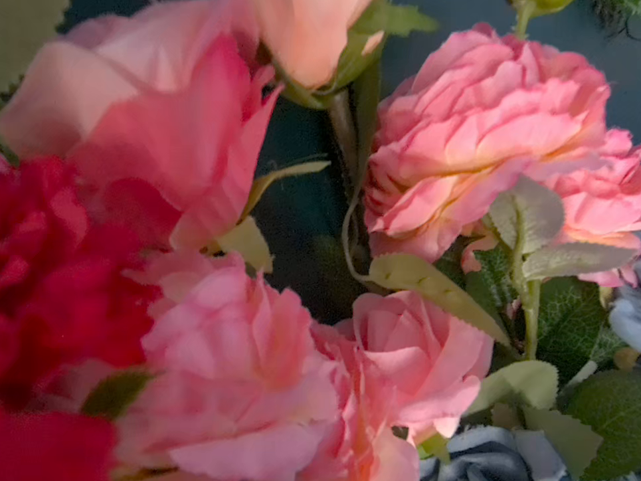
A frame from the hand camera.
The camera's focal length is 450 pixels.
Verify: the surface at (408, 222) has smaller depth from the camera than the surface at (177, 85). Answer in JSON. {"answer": false}
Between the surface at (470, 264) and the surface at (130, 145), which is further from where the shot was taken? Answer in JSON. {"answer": "surface at (470, 264)"}
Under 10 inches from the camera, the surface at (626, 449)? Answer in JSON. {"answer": true}
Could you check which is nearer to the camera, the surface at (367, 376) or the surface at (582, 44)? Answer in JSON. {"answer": "surface at (367, 376)"}
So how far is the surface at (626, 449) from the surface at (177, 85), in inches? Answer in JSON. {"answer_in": 6.4}
